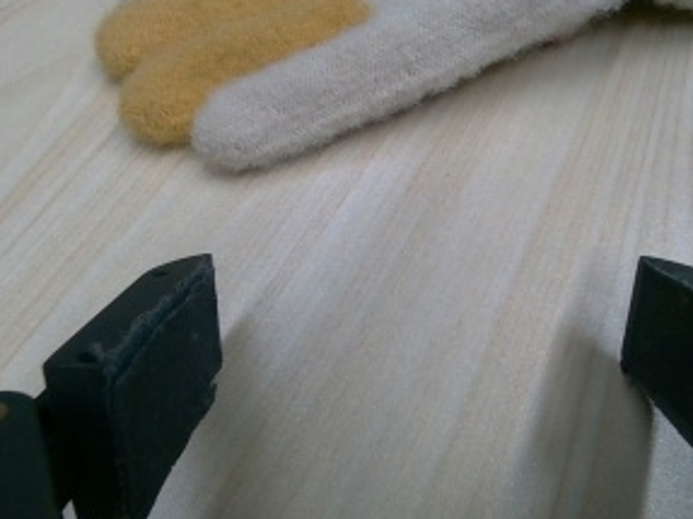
The point at (549, 457) has a depth from the camera of 9.4 cm.
Comparing the point at (286, 459) and the point at (447, 167), the smaller distance from the camera belongs to the point at (286, 459).
The scene depth at the point at (170, 114) is 12.6 cm.
The point at (438, 319) appears at a camera distance of 10.8 cm.
Judging by eye, the point at (71, 276) is 11.6 cm from the camera.
The point at (467, 348) is at a depth of 10.5 cm.
